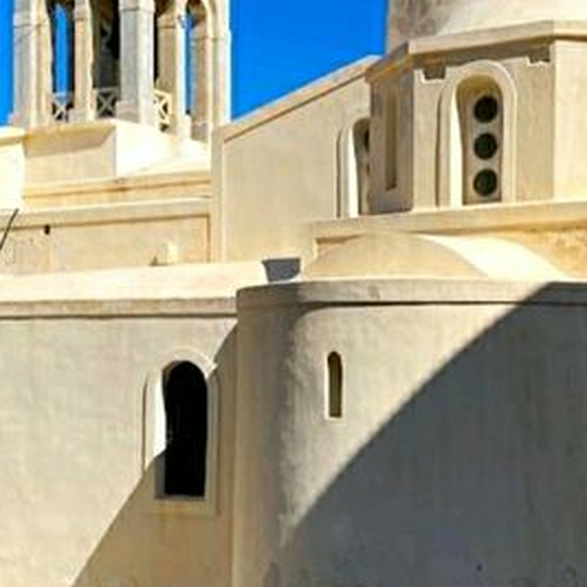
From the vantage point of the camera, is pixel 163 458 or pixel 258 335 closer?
pixel 258 335

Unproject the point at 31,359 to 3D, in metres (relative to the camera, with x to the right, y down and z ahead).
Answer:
(-2.41, 0.61, 12.61)

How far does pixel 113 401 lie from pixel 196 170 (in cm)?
636

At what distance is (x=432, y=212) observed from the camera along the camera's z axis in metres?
11.5

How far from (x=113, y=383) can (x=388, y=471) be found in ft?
12.6

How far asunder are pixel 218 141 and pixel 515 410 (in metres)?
7.73

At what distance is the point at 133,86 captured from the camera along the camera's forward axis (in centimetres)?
2308

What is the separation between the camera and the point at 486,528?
8.95 meters

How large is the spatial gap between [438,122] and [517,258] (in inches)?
73.3

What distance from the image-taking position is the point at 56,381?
12460 millimetres

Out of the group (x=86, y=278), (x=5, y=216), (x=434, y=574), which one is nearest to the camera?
(x=434, y=574)

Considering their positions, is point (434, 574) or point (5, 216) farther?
point (5, 216)

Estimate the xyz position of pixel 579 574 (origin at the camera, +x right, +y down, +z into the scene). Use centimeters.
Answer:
(194, 191, 910)

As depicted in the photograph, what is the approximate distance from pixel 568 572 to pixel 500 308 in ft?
6.05

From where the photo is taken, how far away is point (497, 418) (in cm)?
909

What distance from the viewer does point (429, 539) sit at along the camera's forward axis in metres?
8.95

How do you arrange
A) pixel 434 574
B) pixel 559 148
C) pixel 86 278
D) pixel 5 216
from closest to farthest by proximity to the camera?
pixel 434 574 < pixel 559 148 < pixel 86 278 < pixel 5 216

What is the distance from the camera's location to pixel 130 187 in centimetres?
1869

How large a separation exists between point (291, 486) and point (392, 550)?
91 centimetres

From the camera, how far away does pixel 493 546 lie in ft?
29.3

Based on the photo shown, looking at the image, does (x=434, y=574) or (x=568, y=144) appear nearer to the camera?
(x=434, y=574)

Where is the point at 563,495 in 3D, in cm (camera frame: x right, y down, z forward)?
(184, 138, 914)

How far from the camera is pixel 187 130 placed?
24696 millimetres
